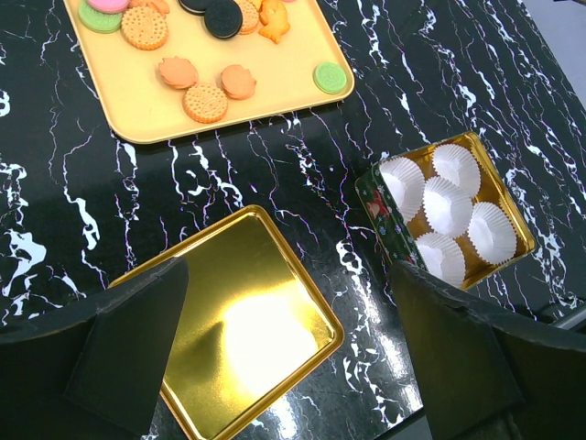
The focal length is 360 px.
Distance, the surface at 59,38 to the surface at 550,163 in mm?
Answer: around 699 mm
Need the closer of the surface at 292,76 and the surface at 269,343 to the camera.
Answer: the surface at 269,343
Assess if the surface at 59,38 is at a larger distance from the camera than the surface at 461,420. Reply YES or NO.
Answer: YES
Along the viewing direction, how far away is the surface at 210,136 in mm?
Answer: around 401 mm
